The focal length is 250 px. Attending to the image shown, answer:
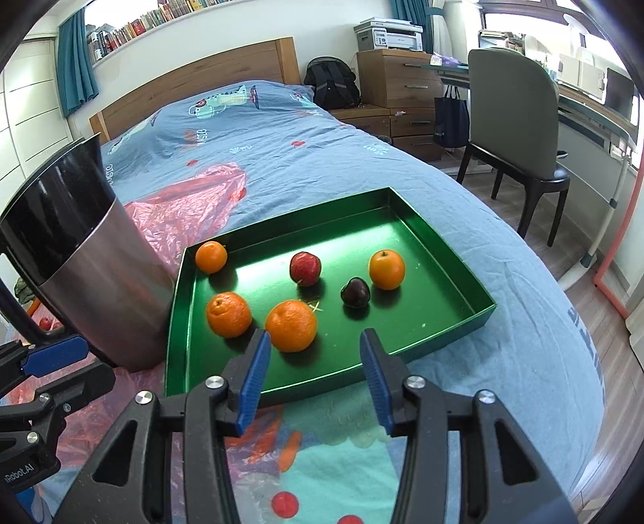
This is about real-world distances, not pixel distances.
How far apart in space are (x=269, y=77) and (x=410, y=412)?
5.936 ft

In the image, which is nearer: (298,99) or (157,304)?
(157,304)

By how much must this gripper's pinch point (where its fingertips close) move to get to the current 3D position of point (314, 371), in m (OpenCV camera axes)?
(-0.001, 0.049, 0.070)

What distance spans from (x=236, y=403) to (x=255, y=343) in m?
0.037

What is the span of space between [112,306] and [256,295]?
157mm

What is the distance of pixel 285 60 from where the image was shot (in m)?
1.188

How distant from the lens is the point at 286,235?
332 millimetres

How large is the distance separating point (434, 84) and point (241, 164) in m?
1.532

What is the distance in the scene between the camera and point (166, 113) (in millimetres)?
913

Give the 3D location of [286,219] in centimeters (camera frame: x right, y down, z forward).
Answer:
(-3.6, -6.7, 32.1)

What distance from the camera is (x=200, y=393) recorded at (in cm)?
6.9

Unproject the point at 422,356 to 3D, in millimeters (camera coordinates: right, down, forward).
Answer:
(92, 73, 188)

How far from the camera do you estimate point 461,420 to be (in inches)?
2.37

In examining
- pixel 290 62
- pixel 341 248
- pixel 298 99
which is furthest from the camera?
pixel 290 62

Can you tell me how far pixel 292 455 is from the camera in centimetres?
14.8

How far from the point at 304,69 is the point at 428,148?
1047mm

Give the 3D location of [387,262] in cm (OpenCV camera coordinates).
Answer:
(6.8, -0.8, 22.2)

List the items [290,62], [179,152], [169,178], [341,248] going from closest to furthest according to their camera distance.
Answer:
[341,248] → [169,178] → [179,152] → [290,62]

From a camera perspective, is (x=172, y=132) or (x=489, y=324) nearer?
(x=489, y=324)

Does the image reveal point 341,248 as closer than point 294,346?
No

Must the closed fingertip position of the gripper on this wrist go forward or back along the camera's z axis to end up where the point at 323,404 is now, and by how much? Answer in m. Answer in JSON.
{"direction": "forward", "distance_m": 0.048}

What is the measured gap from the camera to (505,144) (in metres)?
0.618

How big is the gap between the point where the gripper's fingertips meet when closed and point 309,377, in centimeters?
8.5

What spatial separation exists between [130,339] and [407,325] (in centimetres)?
27.4

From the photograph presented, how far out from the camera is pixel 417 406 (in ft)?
0.211

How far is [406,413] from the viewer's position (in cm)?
6.5

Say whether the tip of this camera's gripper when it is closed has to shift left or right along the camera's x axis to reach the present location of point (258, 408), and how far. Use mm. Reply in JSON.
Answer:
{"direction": "left", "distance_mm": 47}
